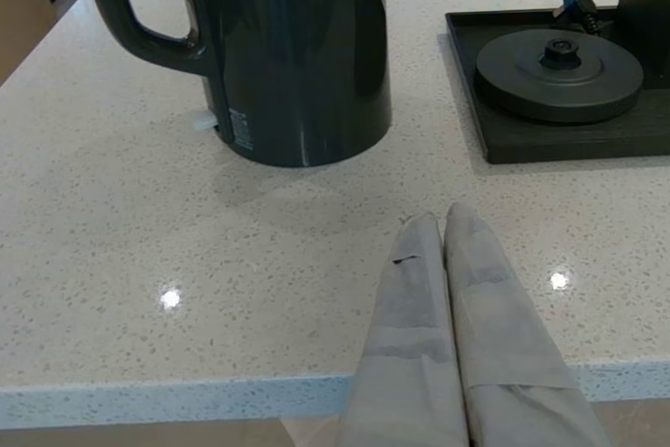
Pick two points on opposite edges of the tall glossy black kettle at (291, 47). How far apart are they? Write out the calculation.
True size: about 16.7 cm
Edge pixels: (124, 47), (386, 47)
Size in pixels = 386 - 124 = 262 px
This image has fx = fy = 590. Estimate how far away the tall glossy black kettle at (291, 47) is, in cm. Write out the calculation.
Distance = focal length * true size / size in pixels = 590 * 16.7 / 262 = 37.6 cm
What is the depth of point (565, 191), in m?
0.42
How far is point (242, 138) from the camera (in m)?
0.42
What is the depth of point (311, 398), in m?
0.32
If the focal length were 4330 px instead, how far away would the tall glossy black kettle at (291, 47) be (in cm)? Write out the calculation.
Distance = focal length * true size / size in pixels = 4330 * 16.7 / 262 = 276.0 cm
